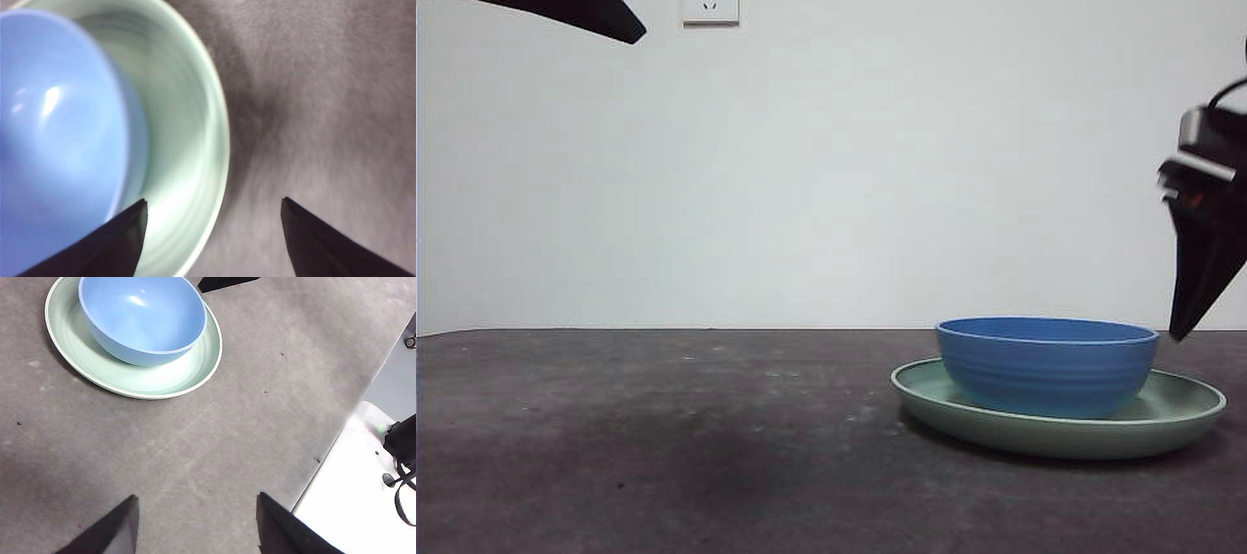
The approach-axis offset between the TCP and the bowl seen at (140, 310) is 33.9 cm.
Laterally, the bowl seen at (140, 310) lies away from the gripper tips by 7.2 cm to the left.
